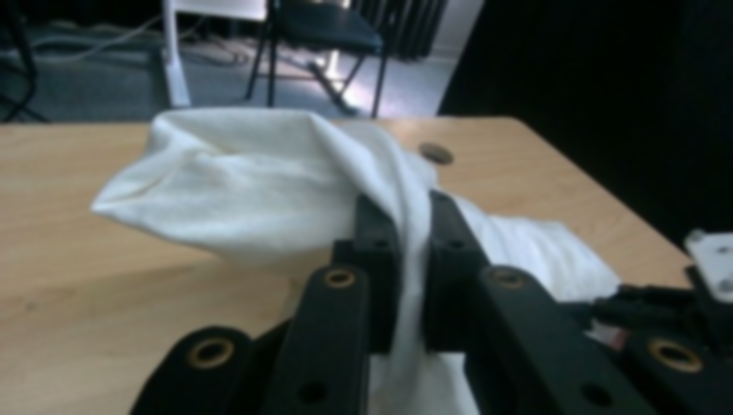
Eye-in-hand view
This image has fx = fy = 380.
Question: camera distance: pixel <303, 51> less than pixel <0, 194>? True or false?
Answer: false

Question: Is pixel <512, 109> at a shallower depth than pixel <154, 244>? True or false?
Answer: false

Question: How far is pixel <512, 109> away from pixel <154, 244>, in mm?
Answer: 1422 millimetres

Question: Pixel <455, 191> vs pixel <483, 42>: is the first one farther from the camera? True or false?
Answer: false

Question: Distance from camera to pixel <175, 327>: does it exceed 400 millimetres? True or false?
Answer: false

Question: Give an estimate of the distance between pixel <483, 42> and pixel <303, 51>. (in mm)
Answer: 1167 millimetres

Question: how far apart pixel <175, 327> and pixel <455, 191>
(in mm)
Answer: 322 millimetres

